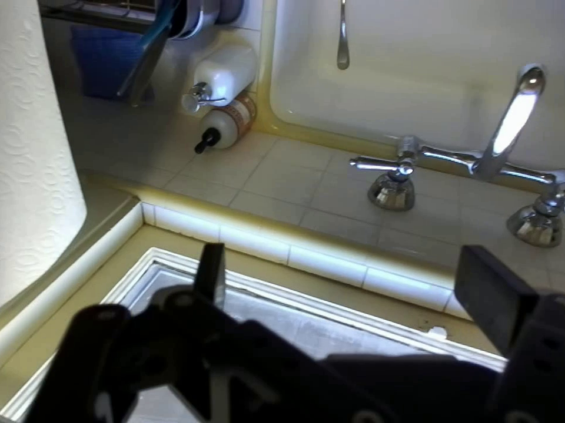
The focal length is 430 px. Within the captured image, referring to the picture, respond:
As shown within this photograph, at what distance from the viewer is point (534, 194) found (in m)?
0.73

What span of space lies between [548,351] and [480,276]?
0.181 ft

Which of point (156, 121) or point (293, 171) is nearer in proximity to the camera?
point (293, 171)

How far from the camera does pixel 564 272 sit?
58.9cm

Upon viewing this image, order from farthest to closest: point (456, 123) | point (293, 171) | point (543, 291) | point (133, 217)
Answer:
point (456, 123)
point (293, 171)
point (133, 217)
point (543, 291)

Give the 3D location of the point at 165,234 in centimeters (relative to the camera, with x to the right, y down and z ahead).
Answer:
(-18.0, 3.5, 65.5)

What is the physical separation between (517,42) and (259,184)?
20.29 inches

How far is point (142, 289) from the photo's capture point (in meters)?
0.62

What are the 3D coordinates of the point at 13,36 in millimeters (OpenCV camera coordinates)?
(-195, -127, 302)

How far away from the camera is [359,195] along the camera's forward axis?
682 millimetres

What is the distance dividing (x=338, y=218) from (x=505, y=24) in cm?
46.5

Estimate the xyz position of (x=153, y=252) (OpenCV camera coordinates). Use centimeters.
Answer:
(-19.1, 6.1, 62.9)

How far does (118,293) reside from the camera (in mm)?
563

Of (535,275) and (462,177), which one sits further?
(462,177)

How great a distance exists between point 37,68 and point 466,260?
1.126 feet

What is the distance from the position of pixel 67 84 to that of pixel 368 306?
2.488 ft

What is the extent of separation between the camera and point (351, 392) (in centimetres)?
7.6

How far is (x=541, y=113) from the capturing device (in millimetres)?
813

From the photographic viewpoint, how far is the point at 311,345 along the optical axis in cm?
63.6

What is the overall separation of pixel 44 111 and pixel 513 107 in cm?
48.3

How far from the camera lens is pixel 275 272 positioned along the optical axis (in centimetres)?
61.7

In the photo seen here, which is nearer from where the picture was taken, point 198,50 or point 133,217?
point 133,217

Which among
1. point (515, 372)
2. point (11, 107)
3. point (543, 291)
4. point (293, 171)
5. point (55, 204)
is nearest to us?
point (515, 372)
